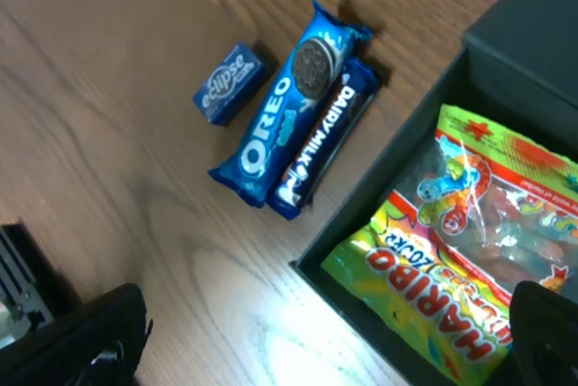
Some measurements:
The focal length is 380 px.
Input: How big is the gap between the gripper tips and the blue packet at (249, 172)?
Output: From the end effector fingertips to the blue packet at (249, 172) it is 24.0 cm.
Input: Ignoring left-right and up-down, how far ahead of the fingers along the approach axis is the box at (571, 67)?
Output: To be level with the box at (571, 67), the gripper must still advance 14.0 cm.
Input: lateral offset of the box at (571, 67) from the end effector's fingertips.
Output: Taken left-right from the claw, the box at (571, 67) is located 13.6 cm to the right.
